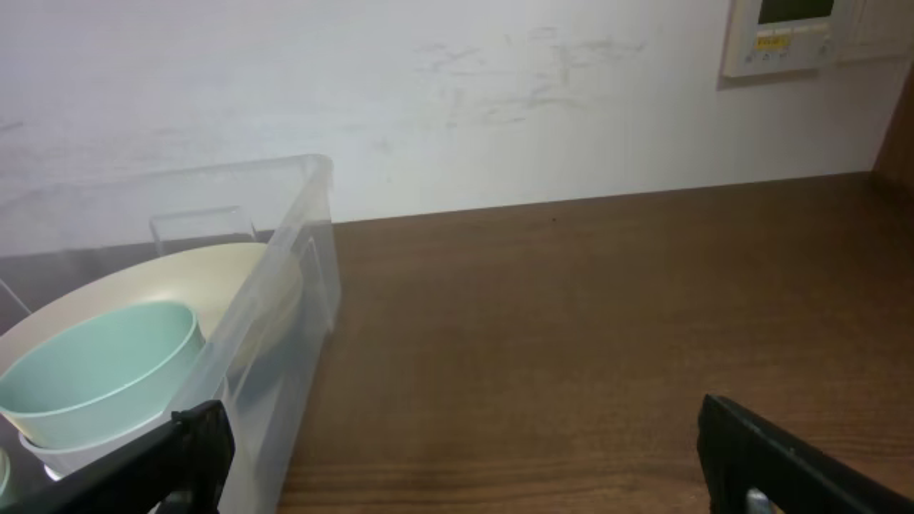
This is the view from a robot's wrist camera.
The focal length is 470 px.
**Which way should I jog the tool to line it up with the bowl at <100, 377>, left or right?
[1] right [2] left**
2

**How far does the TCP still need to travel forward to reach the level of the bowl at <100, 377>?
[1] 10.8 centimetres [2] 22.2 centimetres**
1

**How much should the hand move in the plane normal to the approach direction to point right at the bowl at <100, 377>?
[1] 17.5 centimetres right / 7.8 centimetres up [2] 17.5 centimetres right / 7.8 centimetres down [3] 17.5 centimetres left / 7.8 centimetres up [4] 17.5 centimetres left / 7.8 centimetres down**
4

